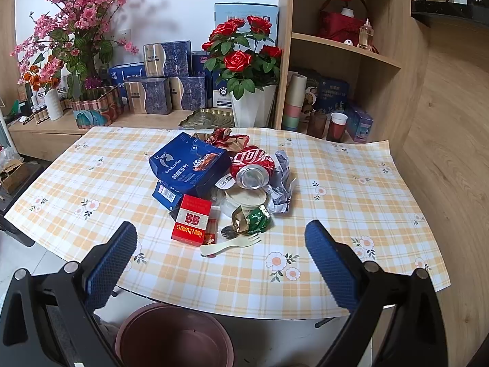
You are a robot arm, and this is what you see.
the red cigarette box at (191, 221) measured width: 5.5 centimetres
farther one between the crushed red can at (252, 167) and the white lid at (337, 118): The white lid
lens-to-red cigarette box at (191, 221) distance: 36.6 centimetres
